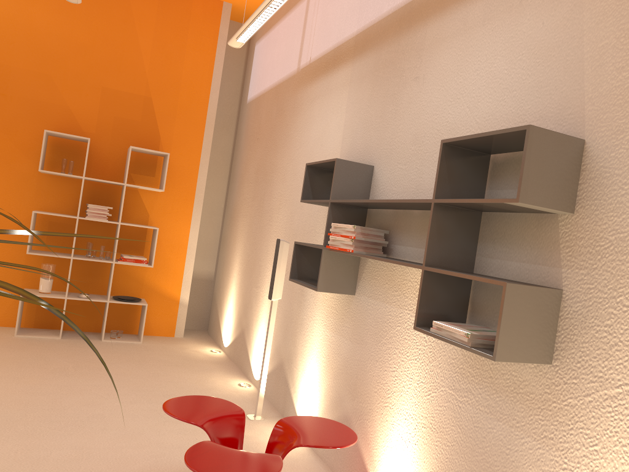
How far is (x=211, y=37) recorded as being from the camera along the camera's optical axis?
6.15 meters

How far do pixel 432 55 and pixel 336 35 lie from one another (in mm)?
1444

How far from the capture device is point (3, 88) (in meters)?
5.40

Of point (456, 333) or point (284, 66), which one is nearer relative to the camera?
point (456, 333)

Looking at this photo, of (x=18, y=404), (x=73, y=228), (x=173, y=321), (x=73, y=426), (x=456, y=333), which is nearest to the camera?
(x=456, y=333)

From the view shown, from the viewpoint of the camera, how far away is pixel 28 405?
3581 mm

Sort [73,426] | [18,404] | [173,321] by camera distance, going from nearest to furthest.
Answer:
[73,426] → [18,404] → [173,321]

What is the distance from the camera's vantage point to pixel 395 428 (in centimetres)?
270

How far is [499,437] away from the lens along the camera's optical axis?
207 cm

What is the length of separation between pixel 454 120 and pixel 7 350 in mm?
4246

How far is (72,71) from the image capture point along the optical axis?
18.5ft

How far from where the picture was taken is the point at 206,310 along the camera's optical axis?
6812 mm

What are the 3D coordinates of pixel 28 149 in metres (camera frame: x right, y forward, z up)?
(-2.89, 5.51, 0.88)

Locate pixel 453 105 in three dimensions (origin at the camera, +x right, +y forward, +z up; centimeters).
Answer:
(67, 262, 63)

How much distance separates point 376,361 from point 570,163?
1.53m

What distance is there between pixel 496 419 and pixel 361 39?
8.58 feet

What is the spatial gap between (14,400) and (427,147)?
123 inches

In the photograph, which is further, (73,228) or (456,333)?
(73,228)

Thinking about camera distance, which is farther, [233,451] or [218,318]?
[218,318]

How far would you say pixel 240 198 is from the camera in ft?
19.9

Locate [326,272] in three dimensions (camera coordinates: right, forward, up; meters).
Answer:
(0.07, 3.20, -0.21)

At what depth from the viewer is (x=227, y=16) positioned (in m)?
6.20

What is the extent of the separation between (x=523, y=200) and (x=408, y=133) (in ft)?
4.14
